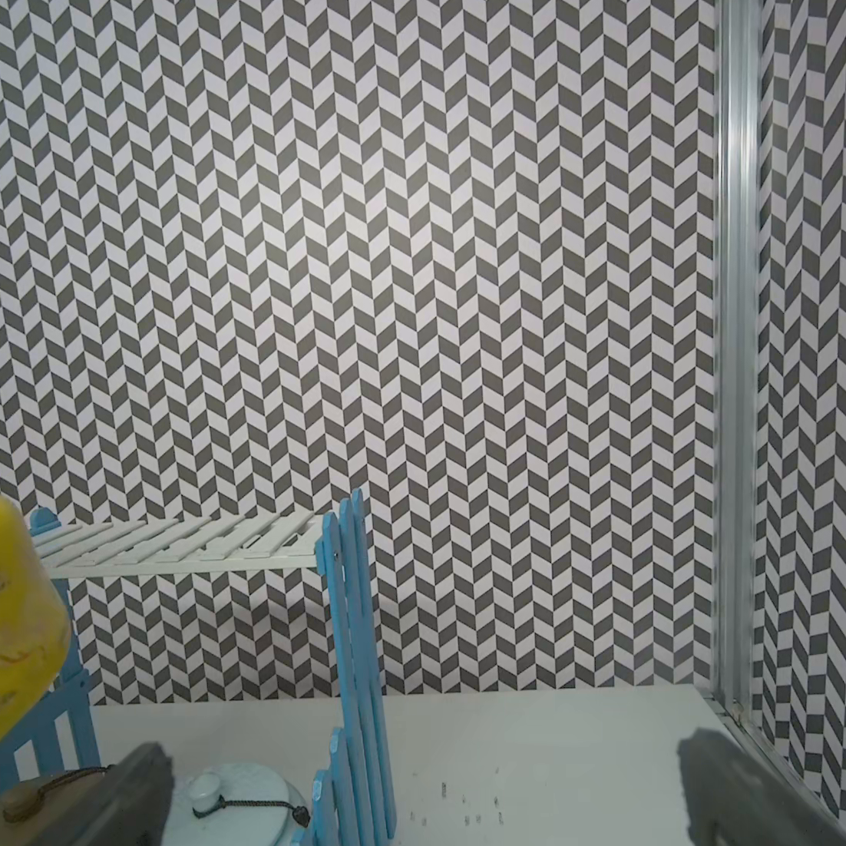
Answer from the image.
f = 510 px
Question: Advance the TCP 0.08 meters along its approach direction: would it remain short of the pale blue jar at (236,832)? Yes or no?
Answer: Yes.

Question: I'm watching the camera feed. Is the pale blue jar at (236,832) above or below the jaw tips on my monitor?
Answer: Below.

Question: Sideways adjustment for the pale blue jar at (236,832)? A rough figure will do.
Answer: 0.10 meters left.

